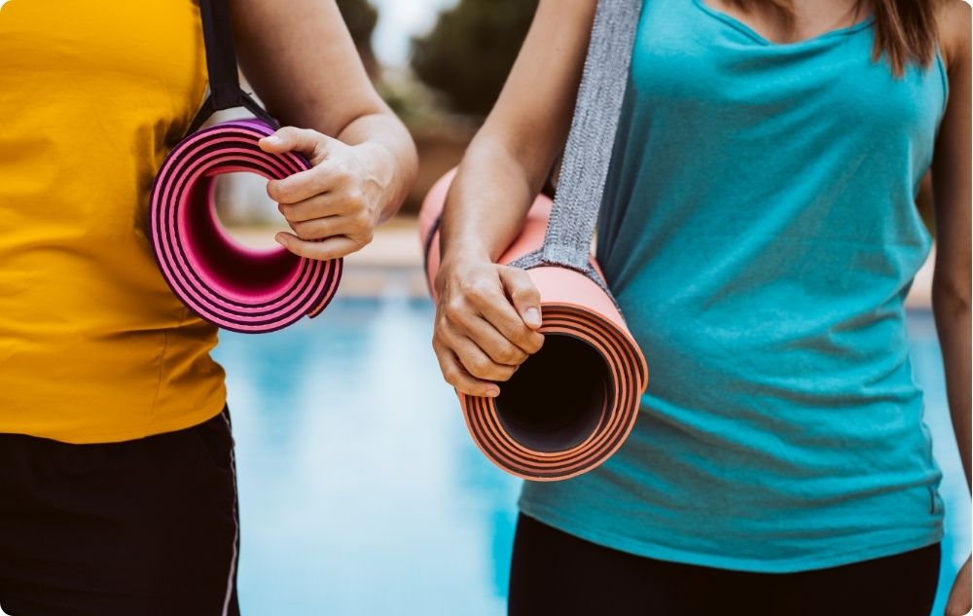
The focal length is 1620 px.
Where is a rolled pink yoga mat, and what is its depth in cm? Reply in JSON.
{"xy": [559, 375], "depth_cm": 128.8}
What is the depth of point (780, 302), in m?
1.341
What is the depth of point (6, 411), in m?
1.246
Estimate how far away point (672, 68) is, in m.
1.304
